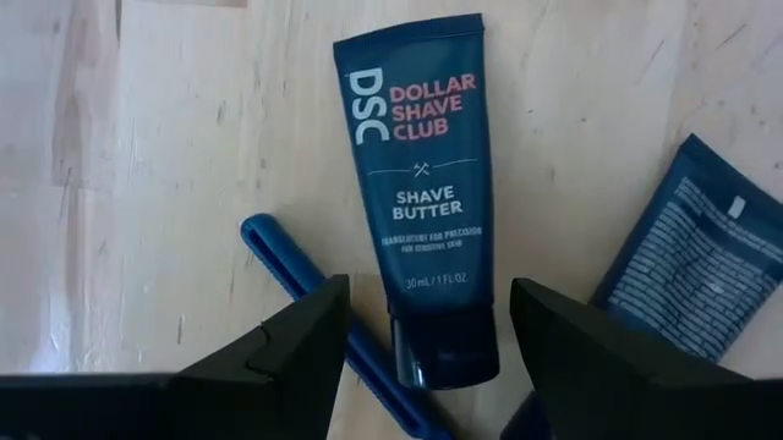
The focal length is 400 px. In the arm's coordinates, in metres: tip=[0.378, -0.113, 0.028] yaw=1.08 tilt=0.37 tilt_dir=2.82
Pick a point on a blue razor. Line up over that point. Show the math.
Blue razor: at (289, 263)
Where the gripper would land: (431, 293)
Gap right in the image ≈ -0.042 m
Gap up in the image ≈ 0.007 m
Image right, in the arm's axes = (cos(yaw), sin(yaw)) = (cos(1.08), sin(1.08)) = (0.471, 0.882)
Image up, in the arm's axes = (-sin(yaw), cos(yaw)) = (-0.882, 0.471)
Move = gap right × image right + gap up × image up = -0.042 × (0.471, 0.882) + 0.007 × (-0.882, 0.471) = (-0.026, -0.034) m
Target = tip + move = (0.378, -0.113) + (-0.026, -0.034) = (0.352, -0.147) m
Distance to move = √((-0.026)² + (-0.034)²) = 0.043 m
Lined up before the move (within 0.02 m)? 0.043 ≥ 0.02, so no
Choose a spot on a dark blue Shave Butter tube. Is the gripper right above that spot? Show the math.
Dark blue Shave Butter tube: at (420, 183)
Where the gripper would land: (431, 293)
Gap right in the image ≈ -0.003 m
Gap up in the image ≈ 0.029 m
Image right, in the arm's axes = (cos(yaw), sin(yaw)) = (cos(1.08), sin(1.08)) = (0.471, 0.882)
Image up, in the arm's axes = (-sin(yaw), cos(yaw)) = (-0.882, 0.471)
Move = gap right × image right + gap up × image up = -0.003 × (0.471, 0.882) + 0.029 × (-0.882, 0.471) = (-0.027, 0.011) m
Target = tip + move = (0.378, -0.113) + (-0.027, 0.011) = (0.351, -0.102) m
Distance to move = √((-0.027)² + 0.011²) = 0.029 m
Lined up (within 0.02 m)? 0.029 ≥ 0.02, so no
